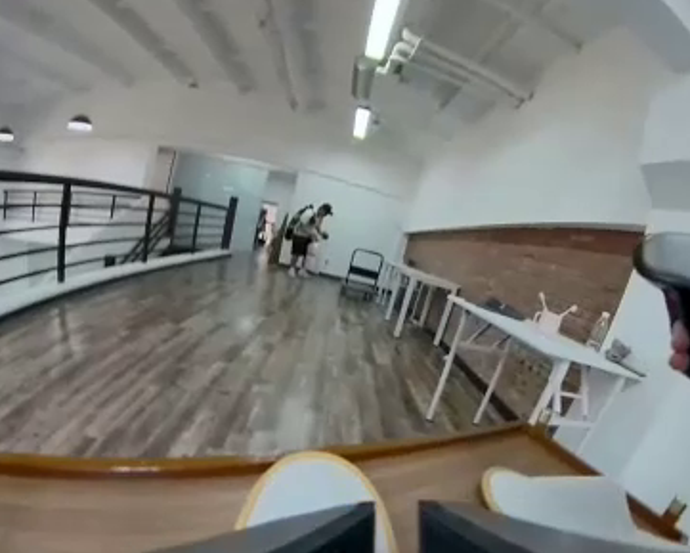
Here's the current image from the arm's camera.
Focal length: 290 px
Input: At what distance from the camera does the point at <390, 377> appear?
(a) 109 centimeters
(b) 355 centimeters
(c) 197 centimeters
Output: (c)
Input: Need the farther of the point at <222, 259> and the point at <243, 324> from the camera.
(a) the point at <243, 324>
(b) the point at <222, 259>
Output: (b)
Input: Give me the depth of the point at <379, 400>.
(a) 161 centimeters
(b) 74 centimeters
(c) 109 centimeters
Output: (a)
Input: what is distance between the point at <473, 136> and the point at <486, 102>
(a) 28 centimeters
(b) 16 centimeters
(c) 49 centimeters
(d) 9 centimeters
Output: (c)
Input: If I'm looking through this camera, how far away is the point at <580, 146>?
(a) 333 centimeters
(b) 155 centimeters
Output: (b)
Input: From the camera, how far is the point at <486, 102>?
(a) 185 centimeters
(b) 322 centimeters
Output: (b)
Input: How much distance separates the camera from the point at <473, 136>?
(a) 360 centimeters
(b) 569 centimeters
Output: (a)
